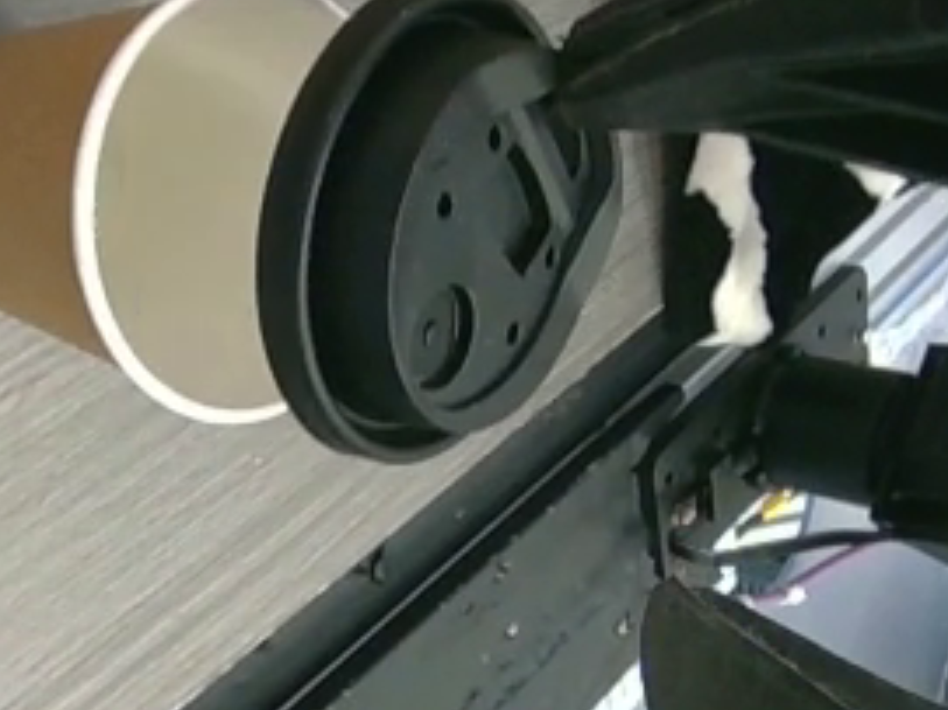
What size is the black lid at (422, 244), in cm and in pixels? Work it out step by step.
True span ≈ 8.7 cm
Endpoints: (337, 445), (523, 11)
Span in the image = √((523 - 337)² + (445 - 11)²) = 472 px
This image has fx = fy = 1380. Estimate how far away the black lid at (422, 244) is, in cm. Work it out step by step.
Depth = focal length × true span / span in the image = 1380 × 8.7 / 472 = 25.4 cm
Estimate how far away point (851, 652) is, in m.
0.79
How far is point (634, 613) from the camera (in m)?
0.60
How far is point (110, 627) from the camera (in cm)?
39.1
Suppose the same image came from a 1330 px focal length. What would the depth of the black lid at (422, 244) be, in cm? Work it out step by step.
Depth = focal length × true span / span in the image = 1330 × 8.7 / 472 = 24.5 cm
